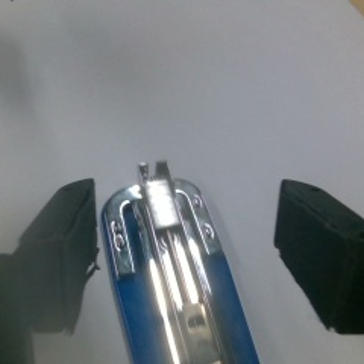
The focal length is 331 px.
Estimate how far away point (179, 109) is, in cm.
23.2
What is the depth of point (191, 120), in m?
0.227
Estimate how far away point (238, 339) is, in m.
0.141
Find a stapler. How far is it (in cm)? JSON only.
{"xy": [170, 257], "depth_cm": 14.5}
